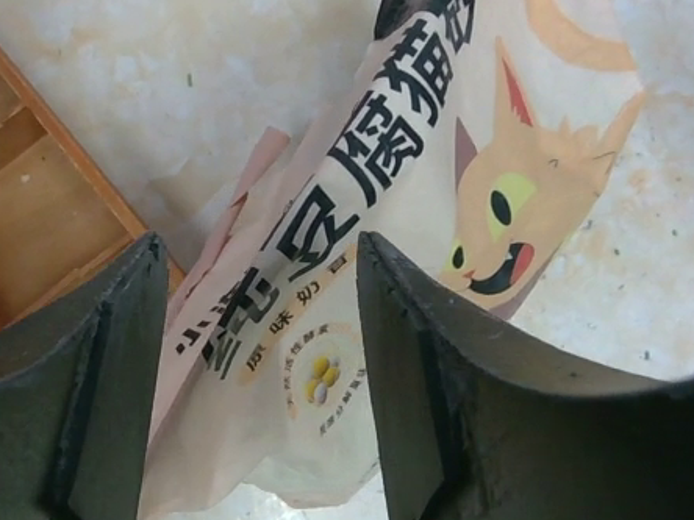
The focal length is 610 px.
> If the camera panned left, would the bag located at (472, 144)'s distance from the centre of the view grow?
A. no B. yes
B. yes
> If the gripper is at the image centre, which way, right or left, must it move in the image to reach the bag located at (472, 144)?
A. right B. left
A. right
